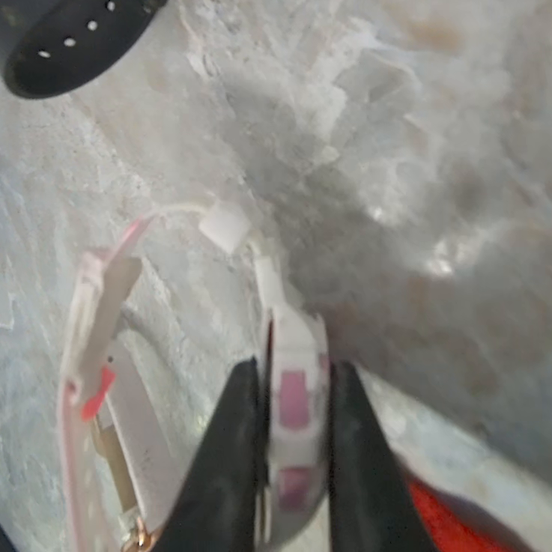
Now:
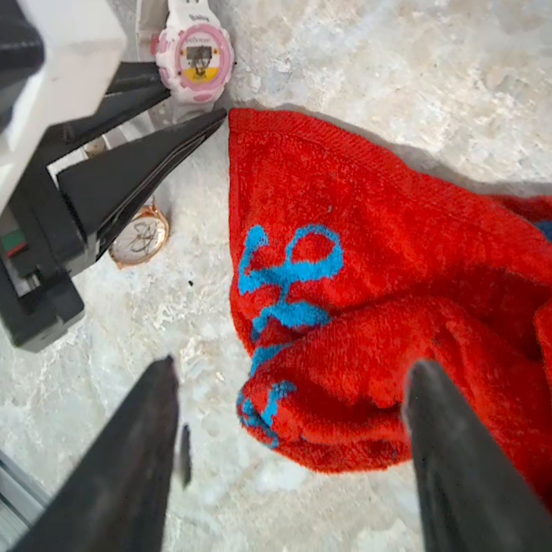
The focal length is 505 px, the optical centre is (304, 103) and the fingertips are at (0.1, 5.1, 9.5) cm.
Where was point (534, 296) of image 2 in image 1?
out of view
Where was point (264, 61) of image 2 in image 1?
[416, 395]
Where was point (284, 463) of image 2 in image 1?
out of view
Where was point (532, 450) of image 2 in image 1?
out of view
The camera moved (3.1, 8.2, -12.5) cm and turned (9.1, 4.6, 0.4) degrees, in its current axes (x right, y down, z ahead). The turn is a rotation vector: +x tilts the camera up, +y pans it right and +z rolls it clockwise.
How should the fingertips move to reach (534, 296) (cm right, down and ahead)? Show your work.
Match in image 1: out of view, so can't triangulate
Estimated depth: about 15.8 cm
Right of the camera: about 7.2 cm
Down from the camera: about 5.7 cm
Offset = (right, down, depth) - fingertips = (7.2, 5.7, 15.8) - (0.1, 5.1, 9.5) = (7.1, 0.6, 6.3) cm
Between the fingers? no
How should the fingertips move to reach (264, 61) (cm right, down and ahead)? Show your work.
Match in image 1: (416, 395)
Lens distortion: small
With the camera's turn undone = (416, 395) rotated by (-9.1, -4.6, -0.4) degrees = (387, 507)
Disparity in y = 507 - 61 = 446 px
Pixels from centre = 507 - 103 = 404 px
Depth = (focal length * move down - pixels from centre * move ahead) / disparity = (505 * 8.2 - 404 * (-12.5)) / 446 = (4141 - (-5050)) / 446 = 9191 / 446 = 20.6 cm
Right of the camera = (x - centre x) * depth / focal length = (264 - 304) * 20.6 / 505 = -1.6 cm
Down from the camera = (y - centre y) * depth / focal length = (61 - 103) * 20.6 / 505 = -1.7 cm
Offset = (right, down, depth) - fingertips = (-1.6, -1.7, 20.6) - (0.1, 5.1, 9.5) = (-1.7, -6.8, 11.1) cm
Between the fingers? no
